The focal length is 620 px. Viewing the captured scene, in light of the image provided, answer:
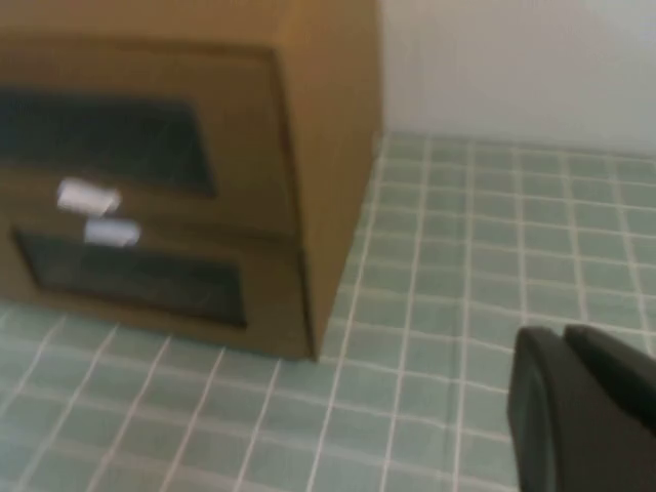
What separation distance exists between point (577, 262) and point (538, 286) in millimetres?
48

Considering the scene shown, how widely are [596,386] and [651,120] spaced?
0.645 m

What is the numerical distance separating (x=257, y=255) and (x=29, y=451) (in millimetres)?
216

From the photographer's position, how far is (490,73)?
0.640 m

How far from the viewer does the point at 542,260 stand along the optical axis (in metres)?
0.558

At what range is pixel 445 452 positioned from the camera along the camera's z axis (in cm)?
43.1

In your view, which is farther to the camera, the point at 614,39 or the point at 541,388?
the point at 614,39

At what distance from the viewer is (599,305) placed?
520 mm

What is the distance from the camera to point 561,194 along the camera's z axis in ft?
2.035

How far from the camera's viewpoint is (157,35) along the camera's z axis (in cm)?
31.6

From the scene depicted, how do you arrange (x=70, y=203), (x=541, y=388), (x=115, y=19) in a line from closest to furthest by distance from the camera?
(x=541, y=388)
(x=115, y=19)
(x=70, y=203)

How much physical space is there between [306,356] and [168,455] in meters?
0.122

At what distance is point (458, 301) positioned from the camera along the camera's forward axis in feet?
1.730

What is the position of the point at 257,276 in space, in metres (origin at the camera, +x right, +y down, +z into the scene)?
(-0.043, 0.016, 0.424)

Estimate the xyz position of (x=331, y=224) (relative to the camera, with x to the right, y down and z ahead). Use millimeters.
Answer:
(9, -22, 470)

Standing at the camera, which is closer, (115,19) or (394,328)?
(115,19)

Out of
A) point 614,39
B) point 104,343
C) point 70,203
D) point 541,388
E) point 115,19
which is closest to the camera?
point 541,388

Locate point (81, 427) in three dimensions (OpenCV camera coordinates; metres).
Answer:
(-0.172, 0.127, 0.452)

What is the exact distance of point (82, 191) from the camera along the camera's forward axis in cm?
41.2

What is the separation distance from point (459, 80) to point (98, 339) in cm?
43.7

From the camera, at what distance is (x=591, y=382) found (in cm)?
8.8

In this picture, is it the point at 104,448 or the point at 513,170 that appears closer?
the point at 104,448

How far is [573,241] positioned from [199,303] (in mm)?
345
